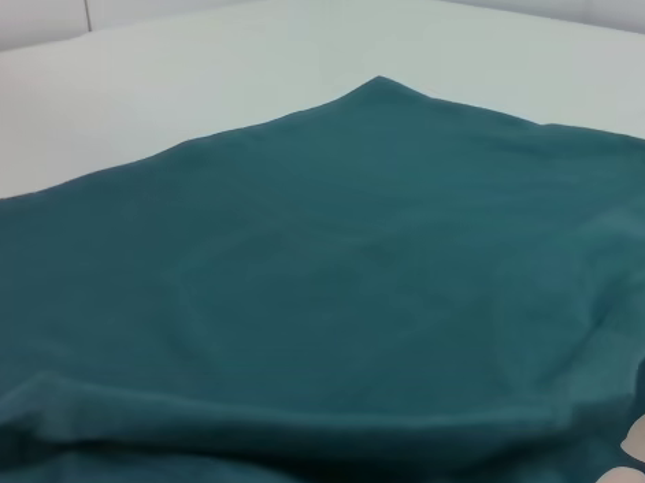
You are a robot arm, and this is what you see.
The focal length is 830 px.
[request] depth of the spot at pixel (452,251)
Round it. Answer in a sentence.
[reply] I'd estimate 44 centimetres.
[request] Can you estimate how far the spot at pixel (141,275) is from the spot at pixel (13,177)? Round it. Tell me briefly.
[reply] ~19 centimetres
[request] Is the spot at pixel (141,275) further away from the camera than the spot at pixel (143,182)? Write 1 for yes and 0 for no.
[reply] 0
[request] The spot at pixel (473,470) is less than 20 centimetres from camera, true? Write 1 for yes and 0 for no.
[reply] 0
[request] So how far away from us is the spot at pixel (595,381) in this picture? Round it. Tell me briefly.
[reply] 33 centimetres or so.
